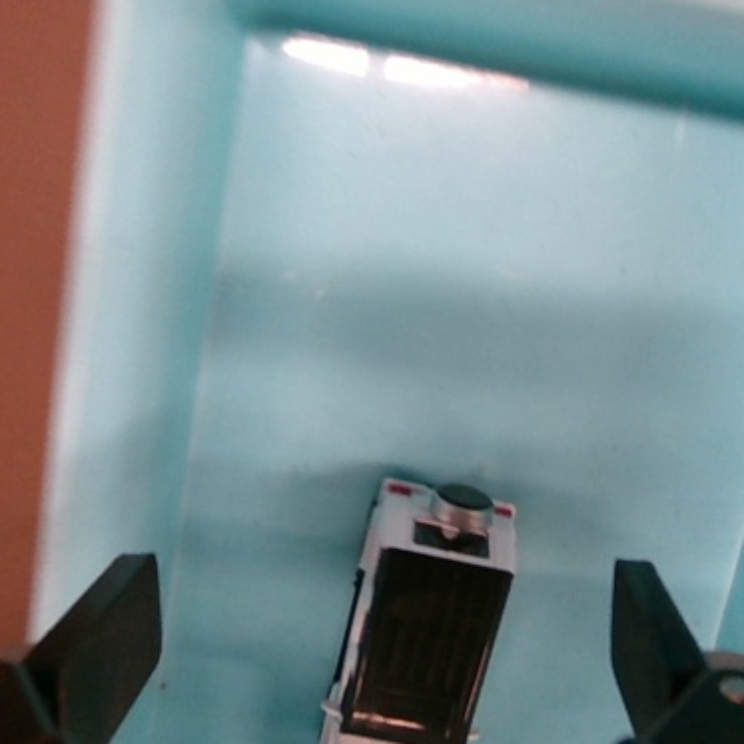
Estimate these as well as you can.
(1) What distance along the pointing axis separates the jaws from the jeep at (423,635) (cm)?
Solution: 8.2
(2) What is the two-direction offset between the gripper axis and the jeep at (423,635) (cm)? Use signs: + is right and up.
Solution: 0.5, -6.1
